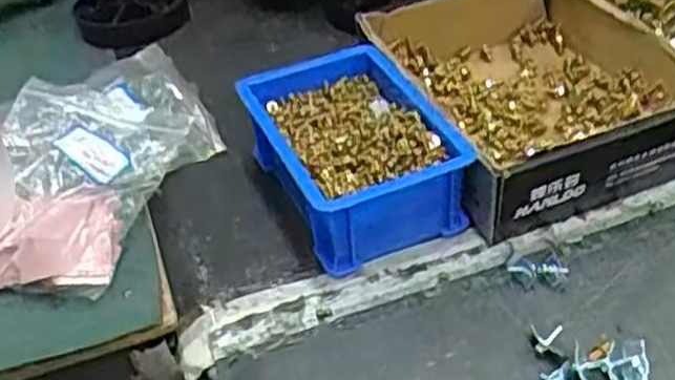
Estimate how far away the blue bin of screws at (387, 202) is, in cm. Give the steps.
Endpoints: (328, 53), (402, 249)
Actual size ~ 12.6 cm
Size in the image = sqrt((402 - 328)**2 + (249 - 53)**2) = 210 px
Focal length ~ 790 px
Depth = focal length * actual size / size in the image = 790 * 12.6 / 210 = 47.4 cm
